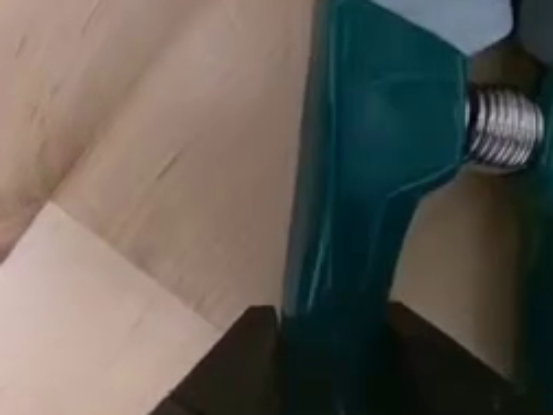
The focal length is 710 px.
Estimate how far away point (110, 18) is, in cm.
10.4
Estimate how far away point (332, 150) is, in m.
0.087
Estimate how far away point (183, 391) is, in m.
0.074
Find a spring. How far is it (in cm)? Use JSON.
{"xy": [503, 113], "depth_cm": 8.8}
